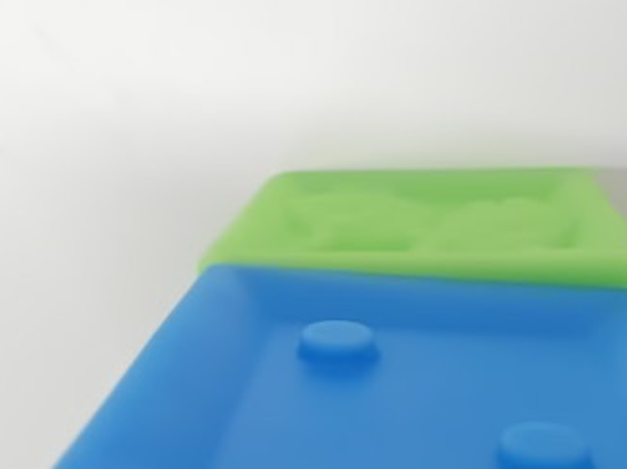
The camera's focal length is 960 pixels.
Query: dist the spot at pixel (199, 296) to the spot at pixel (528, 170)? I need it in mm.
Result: 70
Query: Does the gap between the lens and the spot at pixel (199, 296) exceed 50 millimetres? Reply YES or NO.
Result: YES
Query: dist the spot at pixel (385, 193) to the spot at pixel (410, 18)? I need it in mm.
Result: 29
